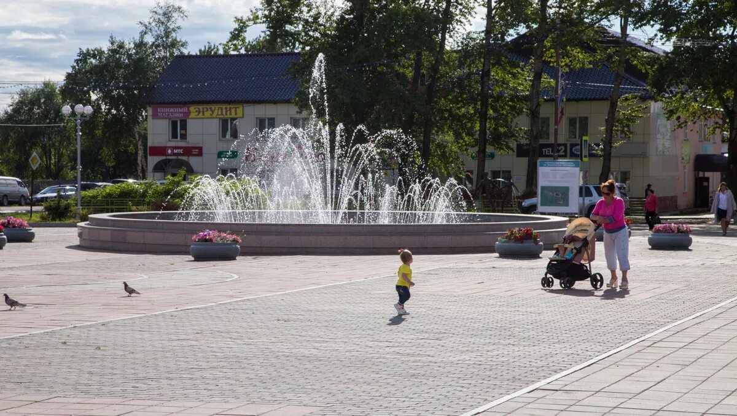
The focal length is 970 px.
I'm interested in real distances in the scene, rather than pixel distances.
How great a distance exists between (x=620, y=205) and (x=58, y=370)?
29.6ft

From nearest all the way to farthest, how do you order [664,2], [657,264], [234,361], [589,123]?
[234,361], [657,264], [664,2], [589,123]

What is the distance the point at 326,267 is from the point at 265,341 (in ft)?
28.9

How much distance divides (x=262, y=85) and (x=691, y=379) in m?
59.9

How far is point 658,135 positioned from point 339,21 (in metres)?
22.7

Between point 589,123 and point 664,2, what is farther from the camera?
point 589,123

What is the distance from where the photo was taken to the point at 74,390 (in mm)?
7285

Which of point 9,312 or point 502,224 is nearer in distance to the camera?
point 9,312

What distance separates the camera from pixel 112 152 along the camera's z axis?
78812 millimetres

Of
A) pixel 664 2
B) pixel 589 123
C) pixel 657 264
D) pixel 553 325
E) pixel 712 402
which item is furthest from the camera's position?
pixel 589 123

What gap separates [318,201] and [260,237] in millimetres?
9220

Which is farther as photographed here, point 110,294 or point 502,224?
point 502,224

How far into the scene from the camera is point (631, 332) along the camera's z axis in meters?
10.2

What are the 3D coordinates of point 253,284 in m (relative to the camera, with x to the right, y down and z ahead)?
(-1.83, 1.22, 15.48)

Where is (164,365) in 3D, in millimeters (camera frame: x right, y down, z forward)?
(-1759, 1363, 8375)

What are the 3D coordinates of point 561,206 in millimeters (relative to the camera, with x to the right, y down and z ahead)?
(6101, -48, 30703)

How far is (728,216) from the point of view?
31578mm

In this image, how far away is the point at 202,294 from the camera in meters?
14.1

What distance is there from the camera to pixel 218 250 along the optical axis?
20375 millimetres

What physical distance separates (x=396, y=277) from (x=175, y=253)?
803 centimetres

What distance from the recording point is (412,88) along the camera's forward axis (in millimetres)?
44562

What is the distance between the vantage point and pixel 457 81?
46812 mm

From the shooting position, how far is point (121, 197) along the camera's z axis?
41.7m
